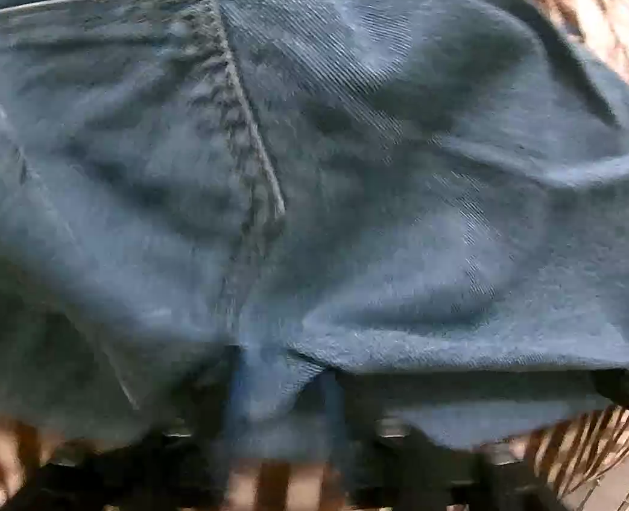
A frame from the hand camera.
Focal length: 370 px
Distance of the point at 497,15 from the lens? Answer: Approximately 13.1 centimeters.
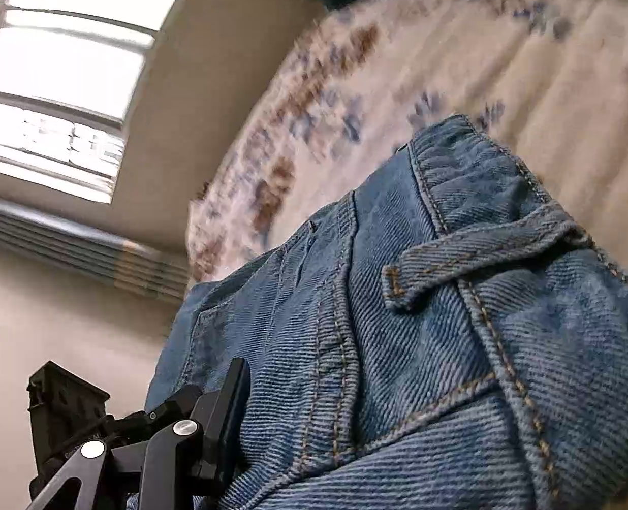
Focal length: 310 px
Distance of the point at 131,198 from the lens? Answer: Approximately 136.5 centimeters.
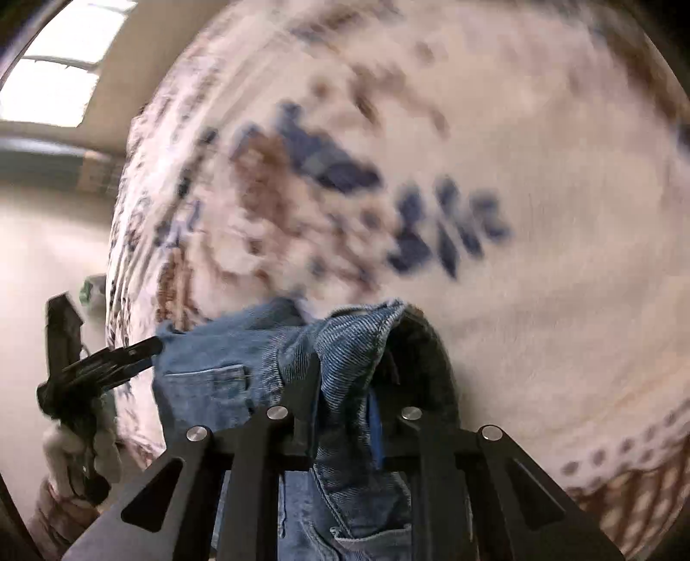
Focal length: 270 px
Distance of the point at 525,323 from the lens? Answer: Approximately 3.8 centimeters.
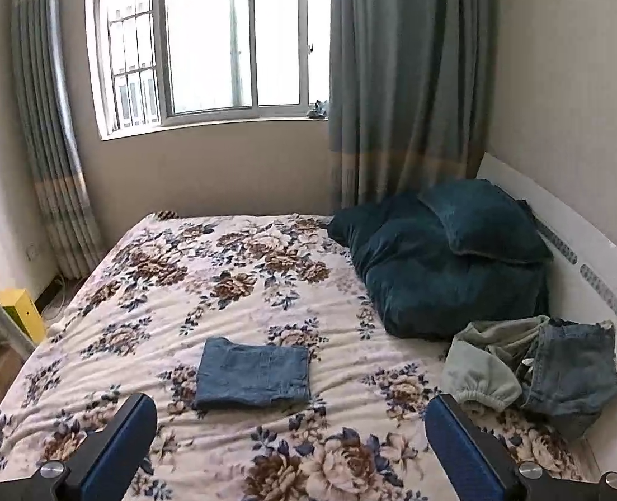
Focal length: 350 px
Distance of the point at 39,136 from the lens? Answer: Approximately 155.4 centimeters.
